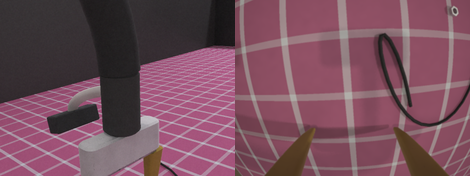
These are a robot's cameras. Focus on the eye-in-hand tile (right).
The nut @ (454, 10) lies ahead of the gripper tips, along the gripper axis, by 0.7 cm.
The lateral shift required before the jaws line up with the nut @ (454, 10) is 10.5 cm to the right.
